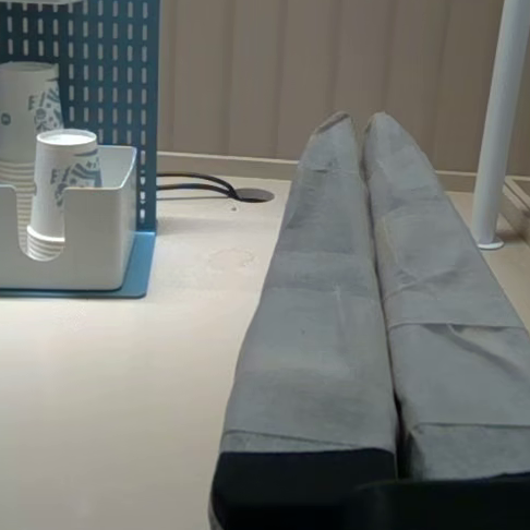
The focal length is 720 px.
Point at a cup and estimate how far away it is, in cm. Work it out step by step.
Location: (67, 145)
Edge pixels: (35, 181), (98, 186)
Apparent size = sqrt((98 - 35)^2 + (186 - 181)^2) = 63 px
Physical size ≈ 5.3 cm
Depth = focal length * physical size / apparent size = 720 * 5.3 / 63 = 60.6 cm
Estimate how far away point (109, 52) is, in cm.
72.9
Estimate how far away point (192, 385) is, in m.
0.534
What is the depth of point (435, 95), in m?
1.016
